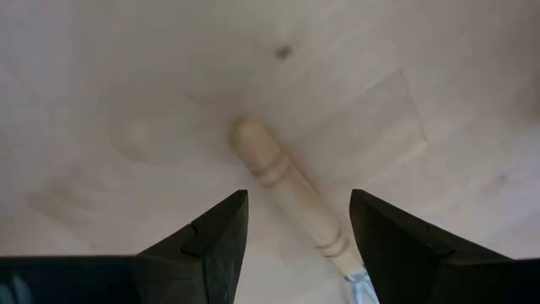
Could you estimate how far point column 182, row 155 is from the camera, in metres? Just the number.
0.118
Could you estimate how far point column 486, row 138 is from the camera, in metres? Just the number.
0.153
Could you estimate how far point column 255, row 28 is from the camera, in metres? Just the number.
0.105
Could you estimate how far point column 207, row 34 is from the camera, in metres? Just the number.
0.102
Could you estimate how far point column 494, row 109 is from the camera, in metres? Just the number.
0.146
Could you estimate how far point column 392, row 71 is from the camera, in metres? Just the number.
0.124
